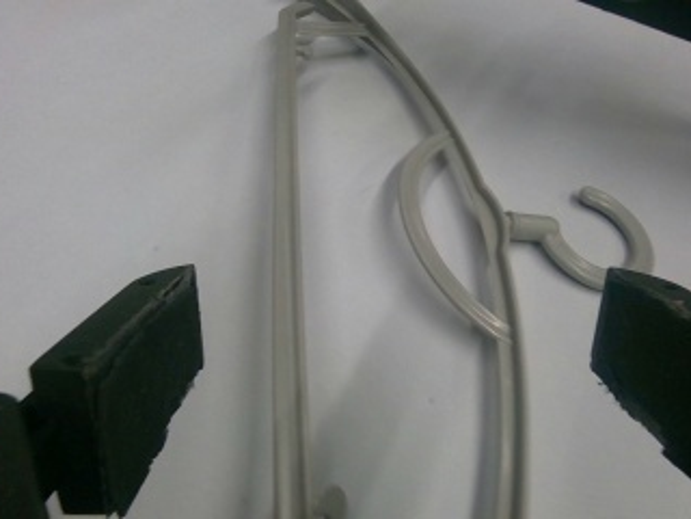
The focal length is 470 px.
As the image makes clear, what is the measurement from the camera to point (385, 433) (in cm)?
16.8

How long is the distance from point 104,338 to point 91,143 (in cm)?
20.0

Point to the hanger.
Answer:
(497, 282)

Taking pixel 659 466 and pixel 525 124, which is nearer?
pixel 659 466

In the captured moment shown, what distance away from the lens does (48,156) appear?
0.225m

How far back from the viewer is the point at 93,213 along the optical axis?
0.209 metres

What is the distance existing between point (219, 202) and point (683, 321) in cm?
19.0

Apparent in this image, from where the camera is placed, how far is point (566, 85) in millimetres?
320

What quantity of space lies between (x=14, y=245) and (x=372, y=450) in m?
0.165

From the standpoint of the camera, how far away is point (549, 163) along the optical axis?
0.268m

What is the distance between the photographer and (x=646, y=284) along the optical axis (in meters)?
0.084

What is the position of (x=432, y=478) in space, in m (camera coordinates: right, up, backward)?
(0.030, -0.076, -0.160)

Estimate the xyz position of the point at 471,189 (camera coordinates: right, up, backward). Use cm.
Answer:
(6.7, 3.7, -24.8)

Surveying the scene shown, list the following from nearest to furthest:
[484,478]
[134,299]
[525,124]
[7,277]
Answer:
1. [134,299]
2. [484,478]
3. [7,277]
4. [525,124]

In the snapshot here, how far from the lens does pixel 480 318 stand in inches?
7.80

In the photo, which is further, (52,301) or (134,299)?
(52,301)

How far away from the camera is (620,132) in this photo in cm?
29.5

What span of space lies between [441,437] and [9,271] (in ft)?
0.588
